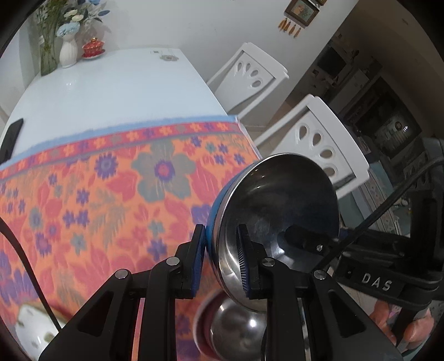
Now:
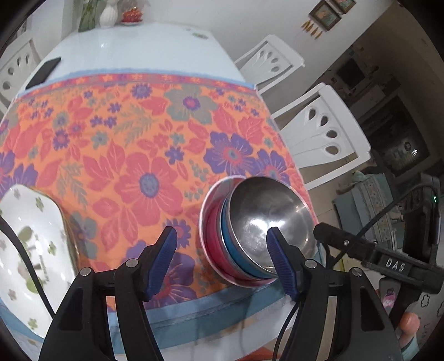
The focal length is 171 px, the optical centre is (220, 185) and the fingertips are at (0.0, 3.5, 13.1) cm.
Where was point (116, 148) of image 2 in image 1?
[98, 253]
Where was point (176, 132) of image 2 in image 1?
[153, 219]
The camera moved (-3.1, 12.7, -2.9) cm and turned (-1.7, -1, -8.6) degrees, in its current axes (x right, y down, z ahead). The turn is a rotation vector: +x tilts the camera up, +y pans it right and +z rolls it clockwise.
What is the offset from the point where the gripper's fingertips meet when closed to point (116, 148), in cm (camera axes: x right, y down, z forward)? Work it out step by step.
Match in image 1: (98, 253)
Lens distortion: too large to triangulate
Depth by eye ~ 23.1 cm
Right of the camera ~ -16.4 cm
Down from the camera ~ -5.8 cm
From the fingertips = (right, down, depth) - fingertips = (-16.4, -5.8, 23.1) - (0.0, 3.5, 13.1) = (-16.4, -9.3, 10.0) cm
Between the fingers? no
